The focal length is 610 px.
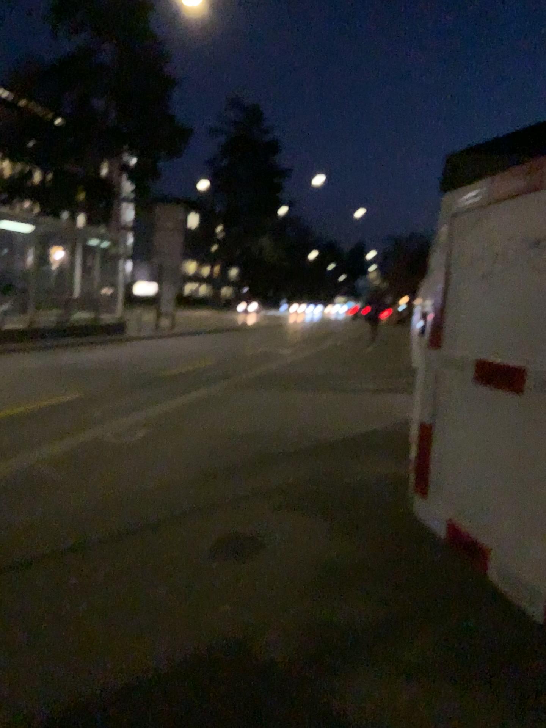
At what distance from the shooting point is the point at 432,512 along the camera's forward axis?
12.7 feet

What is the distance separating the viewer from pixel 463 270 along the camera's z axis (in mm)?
3617

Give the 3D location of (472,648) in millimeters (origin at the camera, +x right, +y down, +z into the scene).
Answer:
(821, 1199, 2508)

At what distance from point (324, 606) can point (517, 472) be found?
1.12 m

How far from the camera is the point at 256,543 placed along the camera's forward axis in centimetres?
345

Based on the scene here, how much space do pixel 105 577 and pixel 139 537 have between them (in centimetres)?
51

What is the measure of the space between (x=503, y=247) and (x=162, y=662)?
8.32 ft

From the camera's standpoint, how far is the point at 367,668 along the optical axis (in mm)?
2309

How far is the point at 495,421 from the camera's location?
317cm

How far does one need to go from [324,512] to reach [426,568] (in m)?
0.95

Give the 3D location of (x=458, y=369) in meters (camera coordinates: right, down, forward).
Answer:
(1.10, 0.08, 3.62)

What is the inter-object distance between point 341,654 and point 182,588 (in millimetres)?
829

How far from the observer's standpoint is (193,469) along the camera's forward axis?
4824mm

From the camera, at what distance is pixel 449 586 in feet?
10.0

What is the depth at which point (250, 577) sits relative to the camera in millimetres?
3023

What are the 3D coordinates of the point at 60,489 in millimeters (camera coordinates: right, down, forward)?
(-1440, 904, 4152)

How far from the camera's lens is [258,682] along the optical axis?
2188 millimetres
